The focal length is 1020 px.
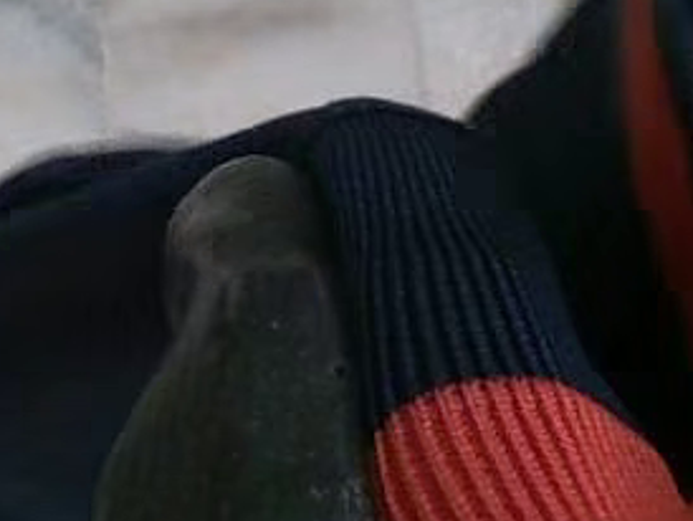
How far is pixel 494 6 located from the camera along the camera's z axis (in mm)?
1052

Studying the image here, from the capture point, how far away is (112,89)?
0.832m

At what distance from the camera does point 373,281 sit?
0.227ft

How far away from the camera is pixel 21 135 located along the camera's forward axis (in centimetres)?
78.5

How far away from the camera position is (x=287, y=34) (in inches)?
36.47

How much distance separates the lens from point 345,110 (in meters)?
0.092

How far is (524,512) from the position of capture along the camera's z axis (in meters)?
0.063

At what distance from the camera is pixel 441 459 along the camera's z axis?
6.1 centimetres

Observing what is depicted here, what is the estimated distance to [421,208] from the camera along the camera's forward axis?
0.242ft
